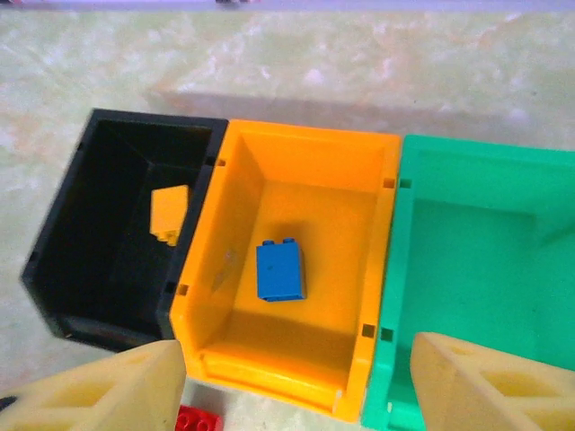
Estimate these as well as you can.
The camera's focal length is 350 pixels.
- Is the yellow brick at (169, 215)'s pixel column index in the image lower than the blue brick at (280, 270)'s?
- yes
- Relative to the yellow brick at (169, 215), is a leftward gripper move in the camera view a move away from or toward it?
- toward
